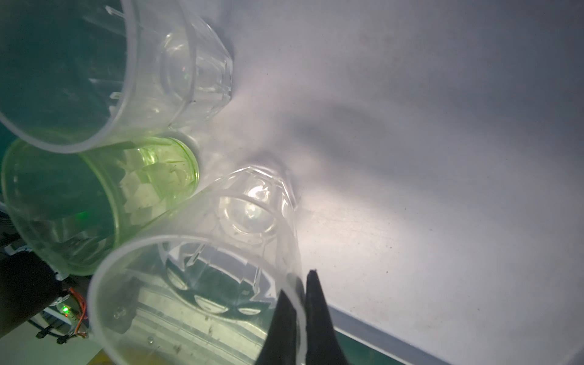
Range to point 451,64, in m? 0.123
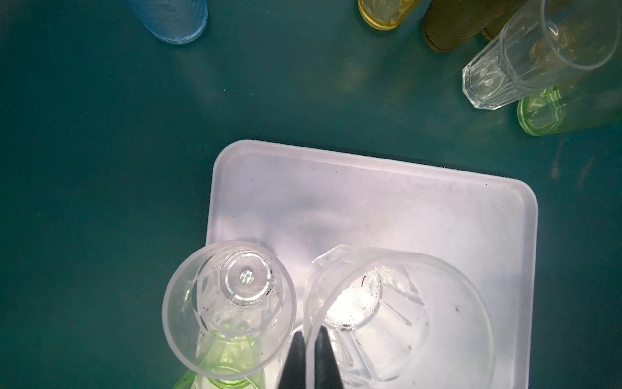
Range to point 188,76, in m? 0.223
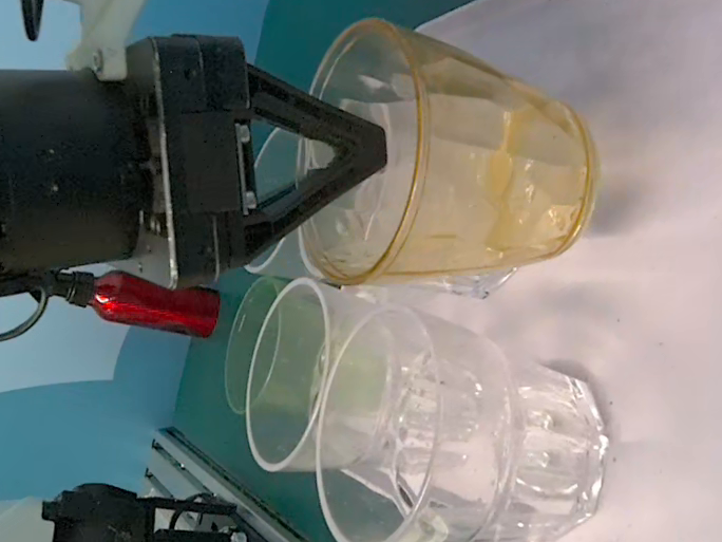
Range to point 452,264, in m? 0.255
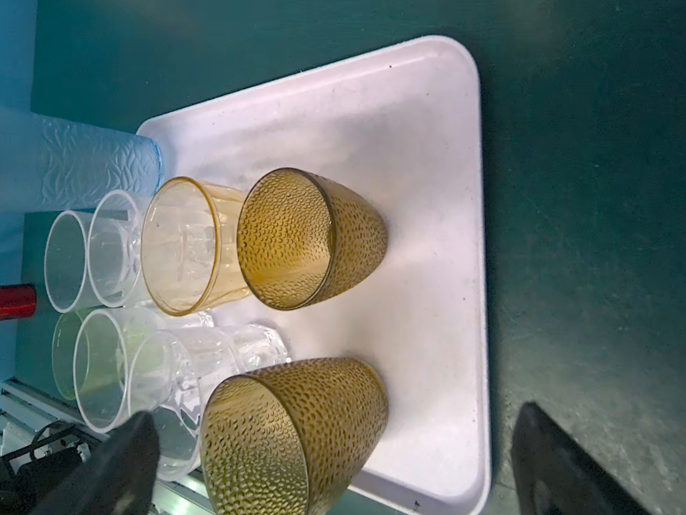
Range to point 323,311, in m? 0.310
